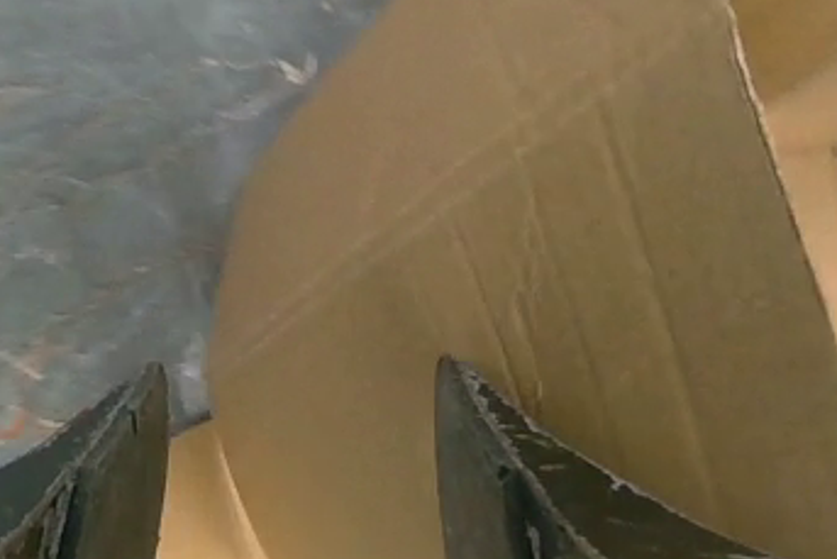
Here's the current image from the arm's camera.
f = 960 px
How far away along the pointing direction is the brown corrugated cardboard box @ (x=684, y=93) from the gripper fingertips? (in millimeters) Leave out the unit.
9
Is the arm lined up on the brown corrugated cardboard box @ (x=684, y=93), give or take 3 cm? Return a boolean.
false
